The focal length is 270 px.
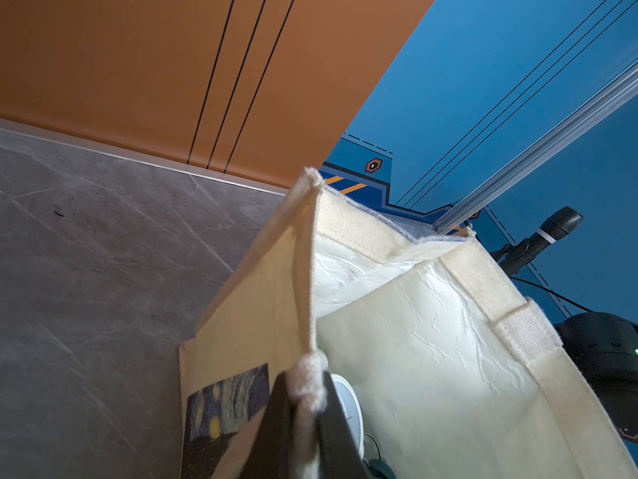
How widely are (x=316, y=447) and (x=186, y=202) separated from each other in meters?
0.432

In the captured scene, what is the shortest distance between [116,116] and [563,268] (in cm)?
116.9

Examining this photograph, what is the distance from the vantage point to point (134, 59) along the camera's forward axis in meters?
0.363

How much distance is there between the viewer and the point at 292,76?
437 millimetres

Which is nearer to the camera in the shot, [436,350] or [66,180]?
[436,350]

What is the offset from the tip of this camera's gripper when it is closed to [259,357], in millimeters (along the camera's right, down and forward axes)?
(-27, 7, 41)

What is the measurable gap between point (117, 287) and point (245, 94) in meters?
0.330

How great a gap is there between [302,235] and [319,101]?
0.425 m

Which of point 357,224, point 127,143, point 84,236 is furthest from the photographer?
point 127,143

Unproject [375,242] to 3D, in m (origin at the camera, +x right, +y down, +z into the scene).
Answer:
(0.034, 0.002, 0.170)

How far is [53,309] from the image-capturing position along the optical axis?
267 mm

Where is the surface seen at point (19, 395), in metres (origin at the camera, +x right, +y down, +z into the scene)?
(-0.266, 0.129, 0.226)

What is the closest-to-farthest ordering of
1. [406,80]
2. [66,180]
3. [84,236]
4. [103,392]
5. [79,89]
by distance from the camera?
1. [103,392]
2. [84,236]
3. [66,180]
4. [79,89]
5. [406,80]

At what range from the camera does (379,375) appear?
30.6 cm

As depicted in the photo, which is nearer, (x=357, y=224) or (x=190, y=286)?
(x=357, y=224)

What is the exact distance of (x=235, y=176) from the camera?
52.6cm

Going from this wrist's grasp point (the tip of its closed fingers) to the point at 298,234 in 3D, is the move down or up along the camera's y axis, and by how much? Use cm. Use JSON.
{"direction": "up", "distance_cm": 5.2}

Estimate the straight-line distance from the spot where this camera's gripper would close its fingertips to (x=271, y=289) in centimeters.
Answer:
5.5

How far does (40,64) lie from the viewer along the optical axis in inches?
13.31

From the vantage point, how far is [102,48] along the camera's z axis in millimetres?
343

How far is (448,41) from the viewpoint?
505 mm

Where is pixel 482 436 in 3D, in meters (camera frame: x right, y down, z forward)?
(0.149, 0.168, 0.254)

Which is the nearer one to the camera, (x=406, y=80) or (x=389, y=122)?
(x=406, y=80)

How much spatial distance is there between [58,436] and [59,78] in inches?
16.47

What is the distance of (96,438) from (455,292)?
34.5 cm

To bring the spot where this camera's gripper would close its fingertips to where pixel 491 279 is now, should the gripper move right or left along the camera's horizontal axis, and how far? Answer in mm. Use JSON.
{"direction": "right", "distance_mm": 139}

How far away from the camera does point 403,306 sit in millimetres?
262
